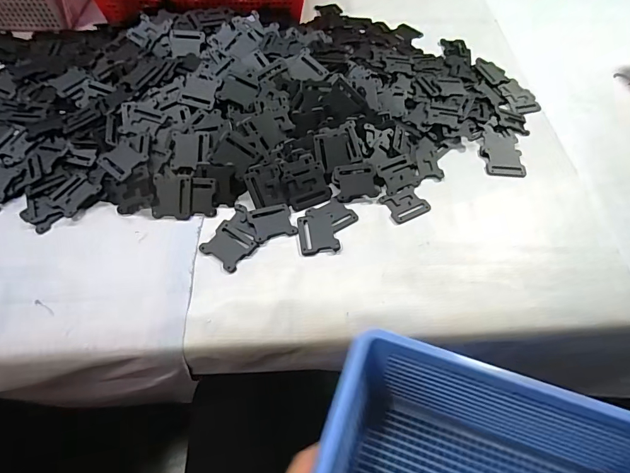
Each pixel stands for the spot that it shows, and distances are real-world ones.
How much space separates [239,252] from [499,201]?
32.2 cm

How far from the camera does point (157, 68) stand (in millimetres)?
539

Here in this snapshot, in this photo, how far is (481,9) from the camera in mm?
799

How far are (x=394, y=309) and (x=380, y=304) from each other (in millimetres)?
15

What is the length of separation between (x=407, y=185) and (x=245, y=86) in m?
0.242

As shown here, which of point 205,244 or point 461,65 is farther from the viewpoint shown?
point 461,65

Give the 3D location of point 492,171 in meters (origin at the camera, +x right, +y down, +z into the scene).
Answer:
(0.233, -0.085, 0.515)

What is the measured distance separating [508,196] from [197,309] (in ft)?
1.294

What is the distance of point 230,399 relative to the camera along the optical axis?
1.986ft

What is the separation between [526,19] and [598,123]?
0.338m

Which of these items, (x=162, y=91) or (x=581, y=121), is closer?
(x=162, y=91)

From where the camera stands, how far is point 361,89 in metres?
0.514

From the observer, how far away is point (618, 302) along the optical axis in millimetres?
417

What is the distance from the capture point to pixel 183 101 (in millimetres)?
503

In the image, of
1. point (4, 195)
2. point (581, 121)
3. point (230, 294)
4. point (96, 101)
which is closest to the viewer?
point (230, 294)

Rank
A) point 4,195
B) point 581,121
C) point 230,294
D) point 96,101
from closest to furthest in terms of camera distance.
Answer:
point 230,294 → point 4,195 → point 96,101 → point 581,121

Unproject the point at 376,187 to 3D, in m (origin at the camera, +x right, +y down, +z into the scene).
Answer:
(0.076, -0.060, 0.486)

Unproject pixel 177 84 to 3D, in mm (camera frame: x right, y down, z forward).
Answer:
(-178, -198, 513)

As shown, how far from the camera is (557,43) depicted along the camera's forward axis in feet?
2.423

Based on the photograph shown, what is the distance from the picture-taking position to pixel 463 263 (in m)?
0.439

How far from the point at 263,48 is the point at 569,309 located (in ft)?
1.632

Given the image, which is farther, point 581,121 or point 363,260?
point 581,121

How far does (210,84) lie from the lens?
50.7 cm
